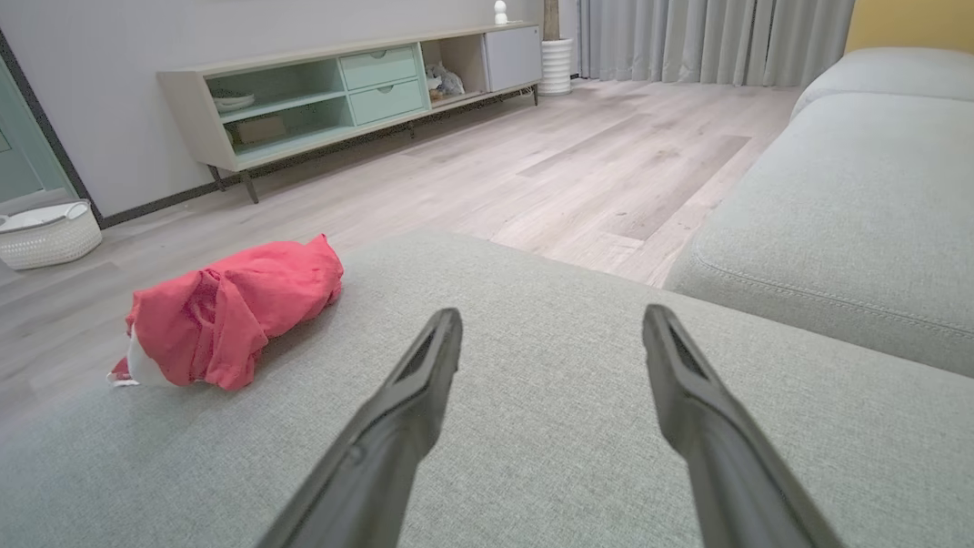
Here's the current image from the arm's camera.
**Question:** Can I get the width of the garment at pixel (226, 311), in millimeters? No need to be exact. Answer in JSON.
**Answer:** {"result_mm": 90}

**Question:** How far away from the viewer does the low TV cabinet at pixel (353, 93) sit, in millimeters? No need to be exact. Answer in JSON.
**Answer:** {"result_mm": 1993}

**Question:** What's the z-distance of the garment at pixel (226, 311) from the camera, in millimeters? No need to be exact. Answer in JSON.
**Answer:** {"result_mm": 338}

